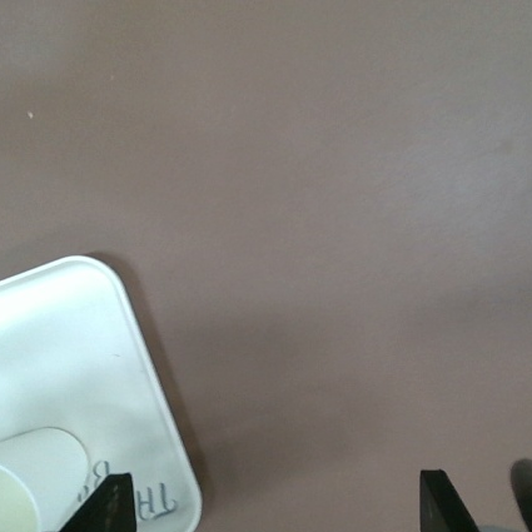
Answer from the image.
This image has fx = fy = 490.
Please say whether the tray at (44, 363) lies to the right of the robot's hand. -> No
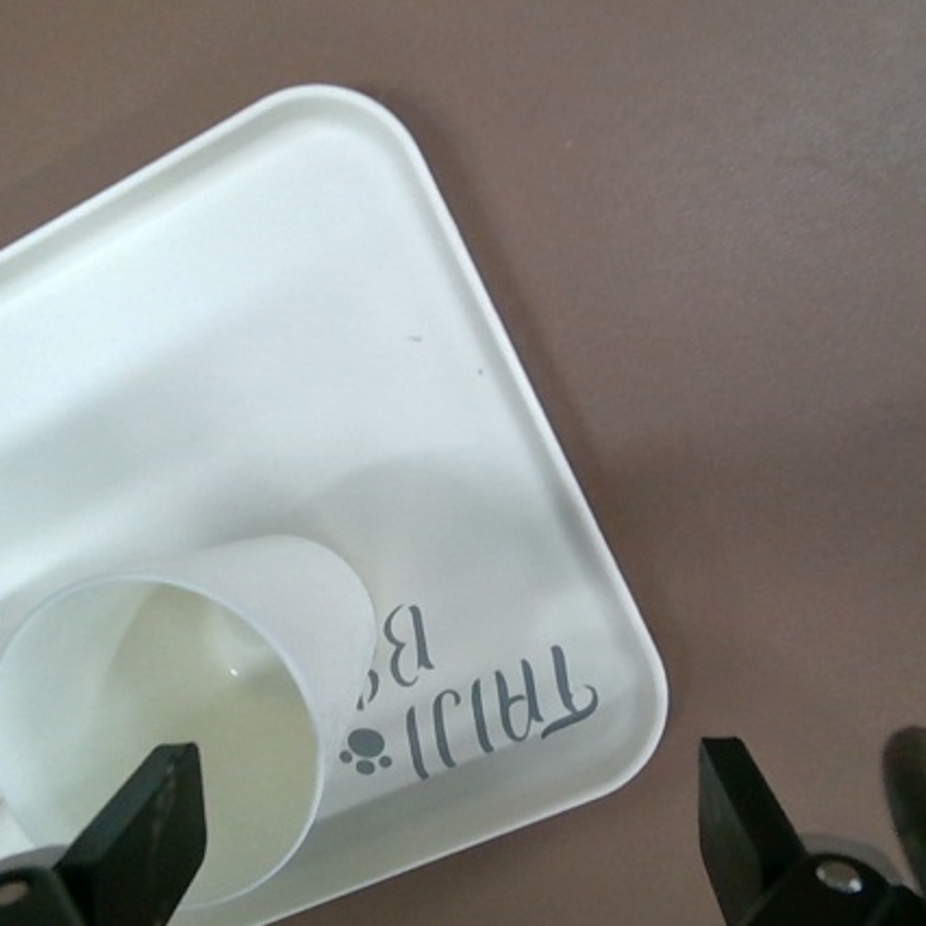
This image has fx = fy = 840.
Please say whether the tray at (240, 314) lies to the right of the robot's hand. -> No
